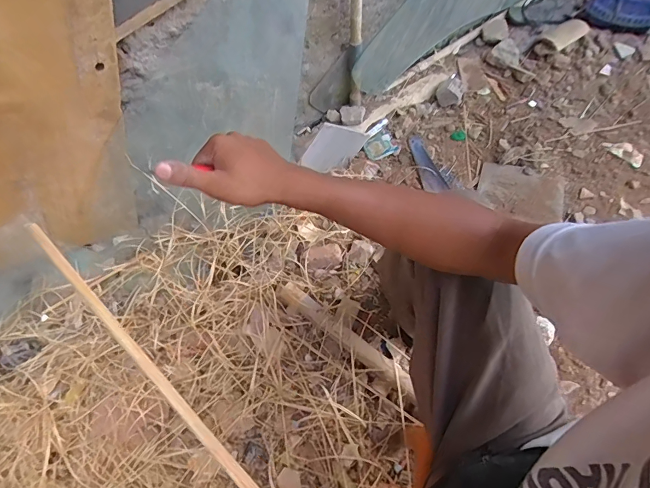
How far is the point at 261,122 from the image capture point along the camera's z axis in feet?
3.15

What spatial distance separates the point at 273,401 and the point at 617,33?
1782 mm

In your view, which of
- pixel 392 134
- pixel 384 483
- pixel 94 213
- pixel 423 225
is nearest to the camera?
pixel 423 225

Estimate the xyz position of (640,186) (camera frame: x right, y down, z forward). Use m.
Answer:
(0.860, -0.157, 1.109)

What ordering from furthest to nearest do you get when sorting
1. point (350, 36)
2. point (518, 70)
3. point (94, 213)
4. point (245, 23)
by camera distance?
point (518, 70), point (350, 36), point (94, 213), point (245, 23)

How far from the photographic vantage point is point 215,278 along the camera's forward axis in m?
0.97

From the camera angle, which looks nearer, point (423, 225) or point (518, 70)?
point (423, 225)

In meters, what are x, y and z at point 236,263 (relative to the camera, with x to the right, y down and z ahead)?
(-0.212, 0.046, 0.970)

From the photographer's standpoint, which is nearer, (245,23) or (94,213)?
(245,23)

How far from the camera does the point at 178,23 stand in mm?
797

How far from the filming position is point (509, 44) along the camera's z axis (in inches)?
53.64

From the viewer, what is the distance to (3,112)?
2.272 ft

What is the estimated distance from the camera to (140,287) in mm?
942

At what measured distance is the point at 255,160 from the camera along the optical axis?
1.365ft

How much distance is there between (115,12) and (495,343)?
0.81 metres

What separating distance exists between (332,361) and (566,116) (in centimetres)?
103.2

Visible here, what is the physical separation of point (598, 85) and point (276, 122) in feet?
3.48

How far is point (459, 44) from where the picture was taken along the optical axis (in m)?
1.37

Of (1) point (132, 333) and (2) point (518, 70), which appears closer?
(1) point (132, 333)

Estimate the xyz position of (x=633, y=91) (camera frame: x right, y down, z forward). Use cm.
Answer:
(100.3, -49.5, 132.3)

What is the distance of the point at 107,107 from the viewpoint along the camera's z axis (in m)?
0.82

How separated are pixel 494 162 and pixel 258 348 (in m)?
0.83

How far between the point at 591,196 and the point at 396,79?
0.66m
